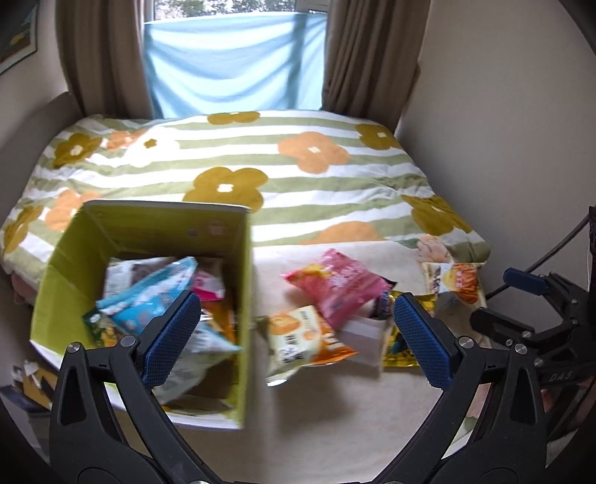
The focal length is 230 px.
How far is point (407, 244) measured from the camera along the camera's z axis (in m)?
0.431

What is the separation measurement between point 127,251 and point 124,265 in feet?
0.478

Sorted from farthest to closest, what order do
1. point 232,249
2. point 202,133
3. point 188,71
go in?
point 188,71 > point 202,133 > point 232,249

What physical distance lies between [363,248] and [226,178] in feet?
1.803

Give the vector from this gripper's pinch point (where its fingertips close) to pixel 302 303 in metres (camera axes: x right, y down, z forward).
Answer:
(0.007, 0.084, 0.209)

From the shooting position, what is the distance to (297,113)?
3.520ft

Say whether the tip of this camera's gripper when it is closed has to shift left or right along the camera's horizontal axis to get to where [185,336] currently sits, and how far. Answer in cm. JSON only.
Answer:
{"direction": "left", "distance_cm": 5.0}

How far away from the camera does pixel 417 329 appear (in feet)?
0.267

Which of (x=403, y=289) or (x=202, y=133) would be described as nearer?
(x=403, y=289)

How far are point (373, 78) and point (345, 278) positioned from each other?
1.280m

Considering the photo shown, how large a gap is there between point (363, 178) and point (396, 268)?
1.729 feet

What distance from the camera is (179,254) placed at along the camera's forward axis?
0.348m

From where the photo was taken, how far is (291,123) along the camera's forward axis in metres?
1.012

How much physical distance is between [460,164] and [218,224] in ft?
3.331

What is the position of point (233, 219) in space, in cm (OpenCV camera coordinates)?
(-8.4, -1.0, 29.4)

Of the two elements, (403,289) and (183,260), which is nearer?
(183,260)

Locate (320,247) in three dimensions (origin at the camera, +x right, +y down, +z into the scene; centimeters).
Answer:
(4.2, 3.6, 41.7)

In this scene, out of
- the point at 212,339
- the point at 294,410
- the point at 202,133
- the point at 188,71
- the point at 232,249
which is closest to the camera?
the point at 212,339

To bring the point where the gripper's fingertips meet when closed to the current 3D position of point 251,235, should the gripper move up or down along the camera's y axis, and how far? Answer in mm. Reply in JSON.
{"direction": "up", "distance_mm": 25}

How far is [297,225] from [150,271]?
17.94 inches

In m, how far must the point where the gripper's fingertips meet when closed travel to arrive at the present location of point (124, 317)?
0.174

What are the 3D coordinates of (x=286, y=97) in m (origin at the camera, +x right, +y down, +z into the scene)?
(-0.072, -0.822, 1.299)

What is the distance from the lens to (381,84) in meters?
1.092

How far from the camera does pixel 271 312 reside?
0.325m

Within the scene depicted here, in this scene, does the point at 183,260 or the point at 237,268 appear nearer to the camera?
the point at 183,260

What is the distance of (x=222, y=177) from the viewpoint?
761 mm

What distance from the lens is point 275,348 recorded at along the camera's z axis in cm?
23.3
